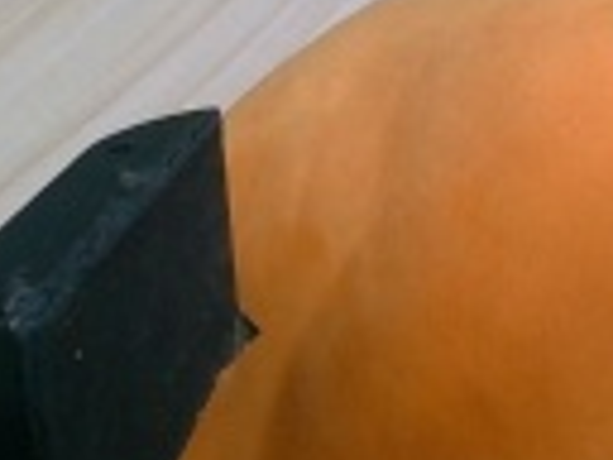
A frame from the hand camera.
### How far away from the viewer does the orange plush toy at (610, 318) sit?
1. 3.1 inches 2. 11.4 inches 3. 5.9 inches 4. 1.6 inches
1

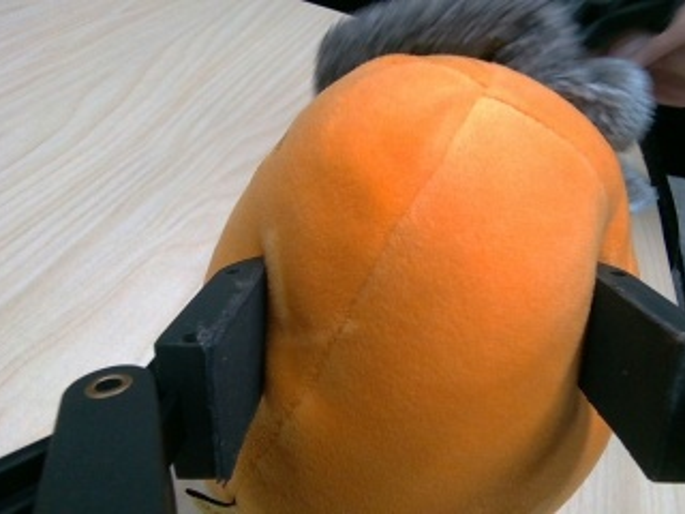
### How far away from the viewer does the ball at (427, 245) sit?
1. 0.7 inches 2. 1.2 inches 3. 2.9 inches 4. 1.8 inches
3

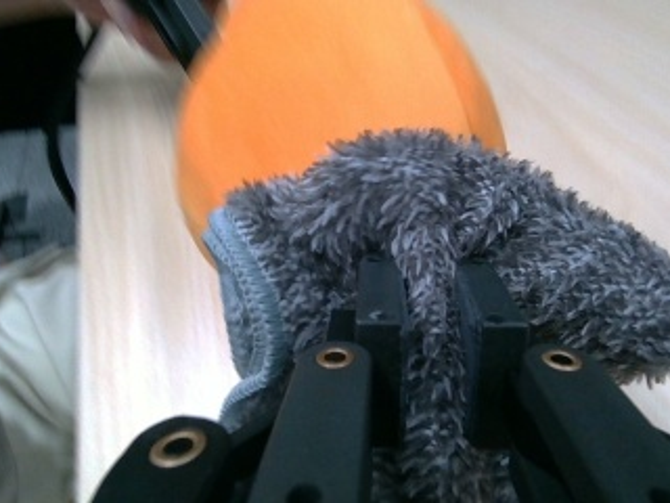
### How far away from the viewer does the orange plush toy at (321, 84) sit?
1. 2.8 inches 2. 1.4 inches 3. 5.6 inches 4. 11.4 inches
3

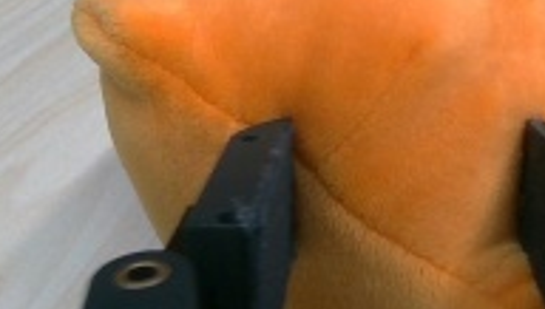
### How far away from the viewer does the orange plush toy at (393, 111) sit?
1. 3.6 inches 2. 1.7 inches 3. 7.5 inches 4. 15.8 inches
1

